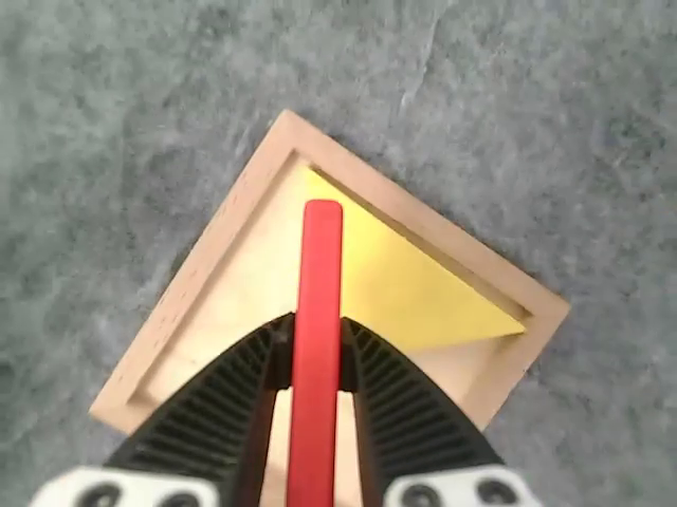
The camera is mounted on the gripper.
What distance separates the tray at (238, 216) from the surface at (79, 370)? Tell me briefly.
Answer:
I'd say 7.9 cm.
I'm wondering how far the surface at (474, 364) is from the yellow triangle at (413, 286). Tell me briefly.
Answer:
It's about 3.8 cm.
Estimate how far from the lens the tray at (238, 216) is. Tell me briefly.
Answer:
It's roughly 16.3 cm from the lens.
